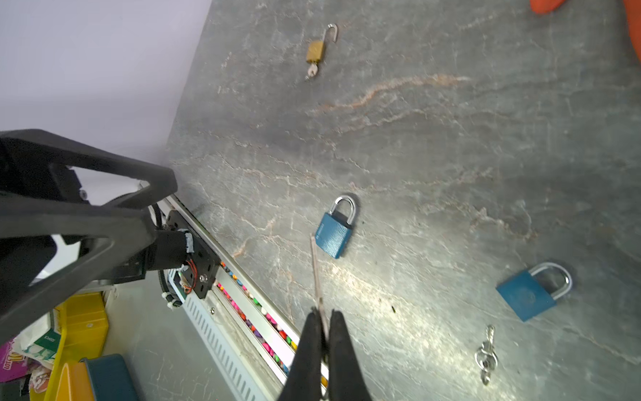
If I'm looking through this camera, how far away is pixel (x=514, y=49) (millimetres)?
197 mm from the camera.
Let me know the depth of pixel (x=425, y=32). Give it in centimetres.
Approximately 24.2 cm.
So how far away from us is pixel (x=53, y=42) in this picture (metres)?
0.439 m or so.
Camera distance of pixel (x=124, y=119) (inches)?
I'd say 21.6 in.
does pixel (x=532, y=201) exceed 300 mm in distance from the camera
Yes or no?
No.
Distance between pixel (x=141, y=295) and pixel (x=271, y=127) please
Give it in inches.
My estimate is 18.9 in.
